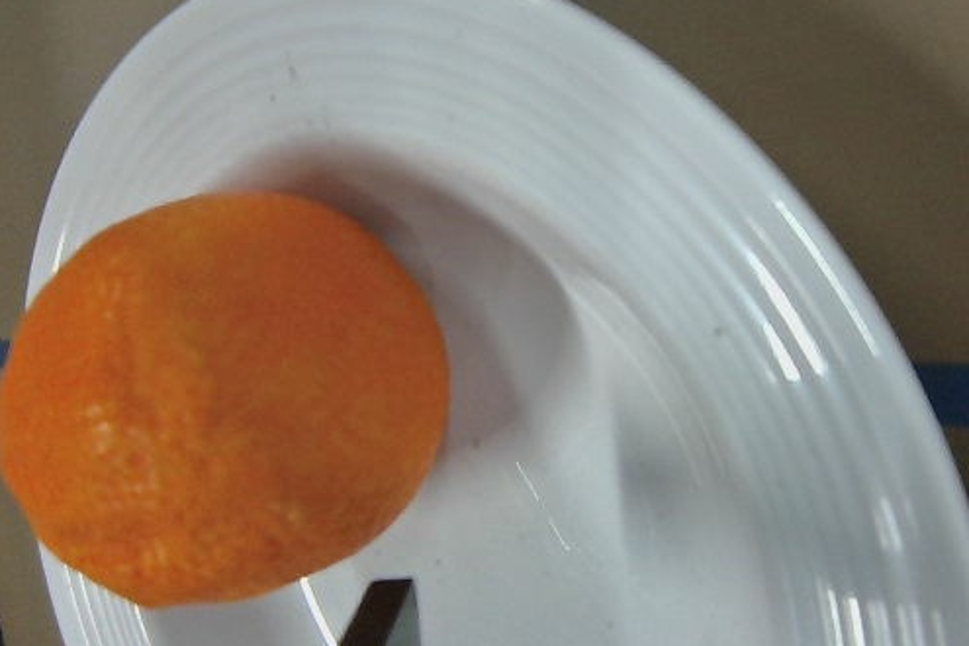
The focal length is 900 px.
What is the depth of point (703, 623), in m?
0.15
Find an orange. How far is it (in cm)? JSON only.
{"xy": [226, 390], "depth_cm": 13.1}
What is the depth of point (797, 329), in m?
0.11
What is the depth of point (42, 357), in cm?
14.0
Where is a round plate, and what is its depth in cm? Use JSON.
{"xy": [692, 529], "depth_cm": 15.2}
